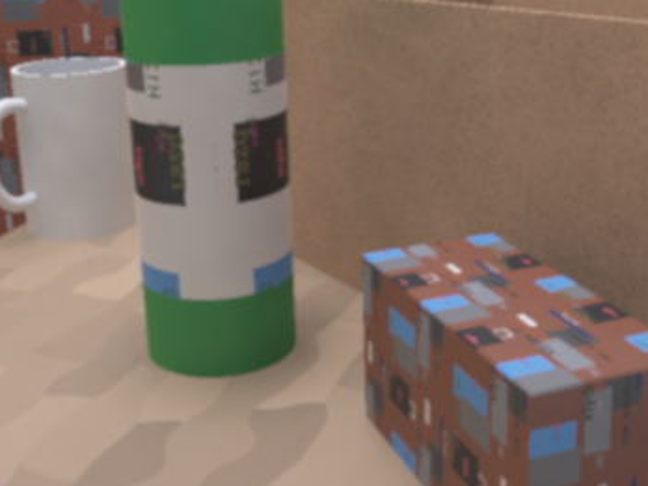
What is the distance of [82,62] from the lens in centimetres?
69.3

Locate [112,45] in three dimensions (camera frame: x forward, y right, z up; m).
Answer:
(2.771, -0.620, 0.577)

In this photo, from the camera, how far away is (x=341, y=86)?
1.741ft

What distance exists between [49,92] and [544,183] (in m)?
0.354

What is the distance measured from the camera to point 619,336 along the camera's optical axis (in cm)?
32.3

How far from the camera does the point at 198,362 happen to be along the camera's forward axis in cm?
46.5

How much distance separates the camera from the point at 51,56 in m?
2.771

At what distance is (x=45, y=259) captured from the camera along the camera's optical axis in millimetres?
626

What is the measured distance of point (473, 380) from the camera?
1.061 feet

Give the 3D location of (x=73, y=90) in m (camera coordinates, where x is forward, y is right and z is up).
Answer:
(0.627, -0.165, 0.101)

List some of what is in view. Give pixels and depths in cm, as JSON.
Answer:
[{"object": "box", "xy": [531, 414], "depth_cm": 29.1}, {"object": "bottle", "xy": [205, 84], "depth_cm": 41.9}, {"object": "mug", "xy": [67, 148], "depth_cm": 63.8}]

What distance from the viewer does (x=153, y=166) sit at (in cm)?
44.0
